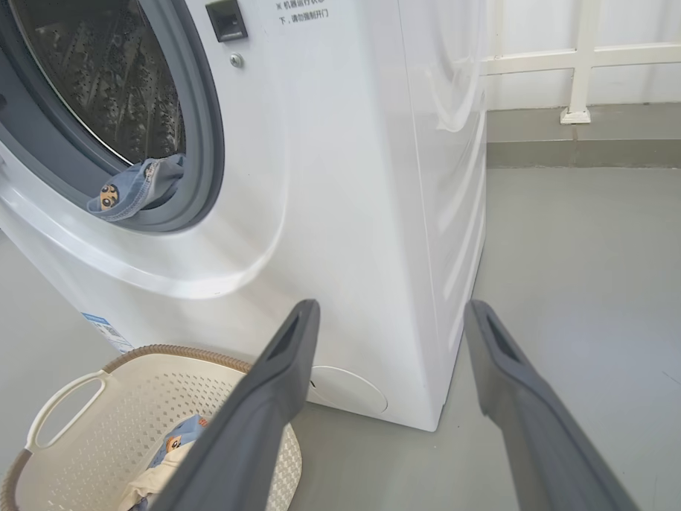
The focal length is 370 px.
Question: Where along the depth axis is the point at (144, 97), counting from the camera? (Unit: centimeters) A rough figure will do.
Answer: 56 cm

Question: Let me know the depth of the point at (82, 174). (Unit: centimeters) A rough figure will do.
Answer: 42 cm

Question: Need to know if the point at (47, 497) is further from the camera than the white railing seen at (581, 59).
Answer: no

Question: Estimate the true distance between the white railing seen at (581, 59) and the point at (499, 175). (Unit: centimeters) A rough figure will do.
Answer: 31 cm

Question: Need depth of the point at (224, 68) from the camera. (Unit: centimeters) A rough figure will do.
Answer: 24 cm

